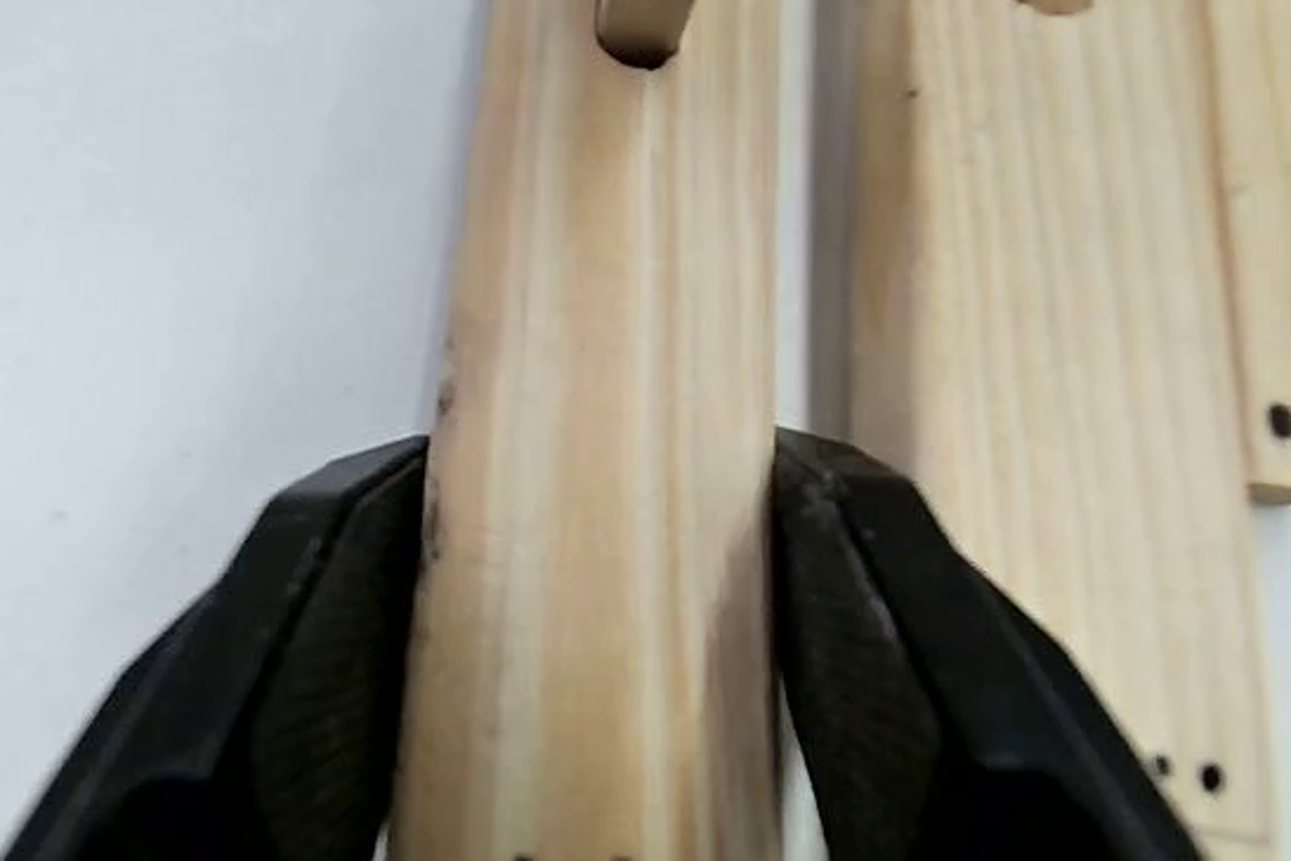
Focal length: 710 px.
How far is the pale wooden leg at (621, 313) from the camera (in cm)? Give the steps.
Physical size ≈ 4.1 cm
Endpoints: (449, 313), (773, 314)
Size in the image = sqrt((773 - 449)^2 + (314 - 313)^2) = 324 px
Distance from the camera = focal length * physical size / size in the image = 710 * 4.1 / 324 = 9.0 cm
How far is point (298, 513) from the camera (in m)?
0.07
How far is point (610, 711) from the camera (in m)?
0.07
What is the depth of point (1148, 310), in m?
0.10
